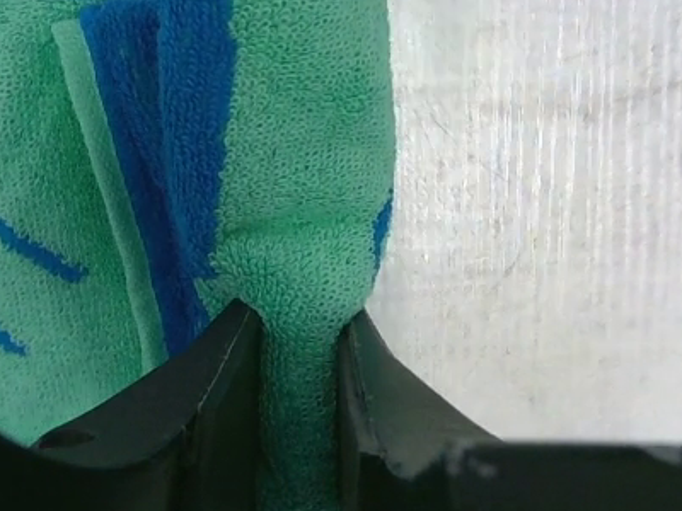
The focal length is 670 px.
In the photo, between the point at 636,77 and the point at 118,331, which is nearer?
the point at 118,331

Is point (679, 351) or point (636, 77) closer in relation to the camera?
point (636, 77)

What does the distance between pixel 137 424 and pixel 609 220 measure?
0.152 m

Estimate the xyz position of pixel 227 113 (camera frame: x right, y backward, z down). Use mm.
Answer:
(-20, -116, -25)

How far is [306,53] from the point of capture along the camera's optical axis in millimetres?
115

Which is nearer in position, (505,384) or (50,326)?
(50,326)

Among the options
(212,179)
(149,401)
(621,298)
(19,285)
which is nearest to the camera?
(149,401)

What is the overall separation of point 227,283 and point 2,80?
6.4cm

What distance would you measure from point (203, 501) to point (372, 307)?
11.2 centimetres

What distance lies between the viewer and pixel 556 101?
175 millimetres

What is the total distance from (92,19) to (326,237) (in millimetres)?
64

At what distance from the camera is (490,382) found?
0.195 metres

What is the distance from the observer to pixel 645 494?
0.033 meters

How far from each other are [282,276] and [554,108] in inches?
3.71

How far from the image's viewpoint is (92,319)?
153mm

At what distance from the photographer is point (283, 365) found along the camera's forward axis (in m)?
0.127

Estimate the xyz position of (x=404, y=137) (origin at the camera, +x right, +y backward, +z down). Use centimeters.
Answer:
(1.6, -16.8, -3.0)

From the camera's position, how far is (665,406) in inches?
8.45

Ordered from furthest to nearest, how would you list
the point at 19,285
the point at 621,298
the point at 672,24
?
the point at 621,298
the point at 672,24
the point at 19,285

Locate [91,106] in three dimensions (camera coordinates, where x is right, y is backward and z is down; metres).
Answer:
(-0.052, -0.136, -0.031)

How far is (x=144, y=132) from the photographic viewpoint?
0.430 ft

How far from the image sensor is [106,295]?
152mm

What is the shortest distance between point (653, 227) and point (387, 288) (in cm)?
8.1
